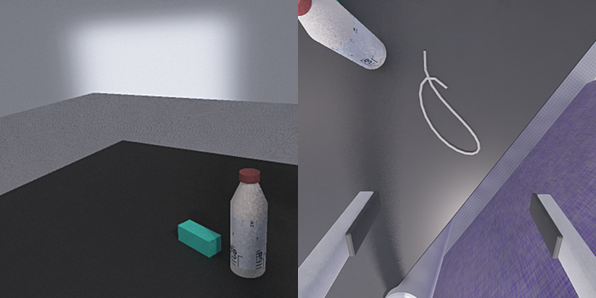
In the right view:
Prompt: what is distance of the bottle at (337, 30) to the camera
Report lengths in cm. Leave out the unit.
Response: 26.7

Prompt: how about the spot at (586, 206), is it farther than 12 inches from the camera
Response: yes

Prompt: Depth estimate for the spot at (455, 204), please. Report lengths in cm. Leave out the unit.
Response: 38.8

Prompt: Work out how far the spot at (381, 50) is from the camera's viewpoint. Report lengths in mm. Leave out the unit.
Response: 362

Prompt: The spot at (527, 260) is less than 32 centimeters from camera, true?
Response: no

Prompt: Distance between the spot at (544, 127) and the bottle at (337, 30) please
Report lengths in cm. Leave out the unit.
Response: 97.4

